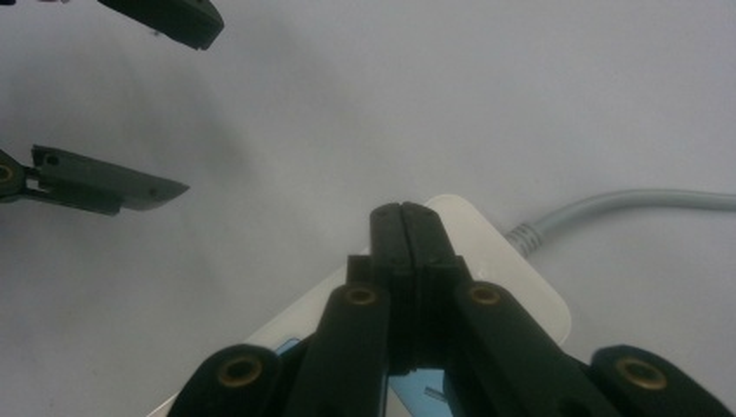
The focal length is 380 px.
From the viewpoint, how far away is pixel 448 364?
7.6 centimetres

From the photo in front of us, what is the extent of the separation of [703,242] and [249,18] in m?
0.270

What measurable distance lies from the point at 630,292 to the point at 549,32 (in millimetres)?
151

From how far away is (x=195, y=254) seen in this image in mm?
179

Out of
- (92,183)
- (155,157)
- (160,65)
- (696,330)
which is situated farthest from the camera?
(160,65)

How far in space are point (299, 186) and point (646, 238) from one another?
16.7 centimetres

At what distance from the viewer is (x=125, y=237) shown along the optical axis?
0.183 m

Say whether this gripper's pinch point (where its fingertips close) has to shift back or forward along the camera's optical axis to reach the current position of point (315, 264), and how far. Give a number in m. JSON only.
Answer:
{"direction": "forward", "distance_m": 0.064}

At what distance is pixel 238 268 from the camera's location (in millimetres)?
176

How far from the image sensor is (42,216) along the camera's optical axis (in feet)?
0.615

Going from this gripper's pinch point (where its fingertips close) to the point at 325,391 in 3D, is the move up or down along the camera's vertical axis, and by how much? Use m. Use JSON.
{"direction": "down", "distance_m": 0.017}

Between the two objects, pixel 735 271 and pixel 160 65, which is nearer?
pixel 735 271

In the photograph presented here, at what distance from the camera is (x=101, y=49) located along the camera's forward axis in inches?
8.87

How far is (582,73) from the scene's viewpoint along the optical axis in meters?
0.209

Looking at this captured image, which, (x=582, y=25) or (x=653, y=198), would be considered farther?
(x=582, y=25)

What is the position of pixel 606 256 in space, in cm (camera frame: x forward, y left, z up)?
(17.2, -11.0, -2.2)

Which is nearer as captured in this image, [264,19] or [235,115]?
[235,115]

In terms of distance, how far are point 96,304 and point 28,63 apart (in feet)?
0.522

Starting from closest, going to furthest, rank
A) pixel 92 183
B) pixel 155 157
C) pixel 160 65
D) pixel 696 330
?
1. pixel 92 183
2. pixel 696 330
3. pixel 155 157
4. pixel 160 65

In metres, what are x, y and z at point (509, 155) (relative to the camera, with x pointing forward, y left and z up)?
(0.193, -0.073, 0.027)

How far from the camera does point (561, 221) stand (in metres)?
0.177

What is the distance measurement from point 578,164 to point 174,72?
22.8cm

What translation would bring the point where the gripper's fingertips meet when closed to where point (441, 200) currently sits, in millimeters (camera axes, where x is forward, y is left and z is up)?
(42, -22, 10)

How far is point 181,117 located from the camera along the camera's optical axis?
20.7cm

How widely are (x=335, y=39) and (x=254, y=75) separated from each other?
5.3cm

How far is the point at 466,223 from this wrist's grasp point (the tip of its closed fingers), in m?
0.048

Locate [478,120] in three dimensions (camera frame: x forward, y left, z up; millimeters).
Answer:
(201, -59, 46)
